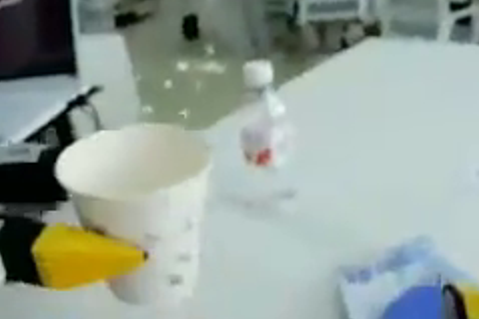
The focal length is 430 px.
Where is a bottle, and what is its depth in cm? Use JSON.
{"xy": [267, 125], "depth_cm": 45.7}
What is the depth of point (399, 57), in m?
0.915
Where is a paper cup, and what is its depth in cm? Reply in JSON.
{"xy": [133, 179], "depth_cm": 21.8}
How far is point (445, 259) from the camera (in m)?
0.324
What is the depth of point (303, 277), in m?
0.378
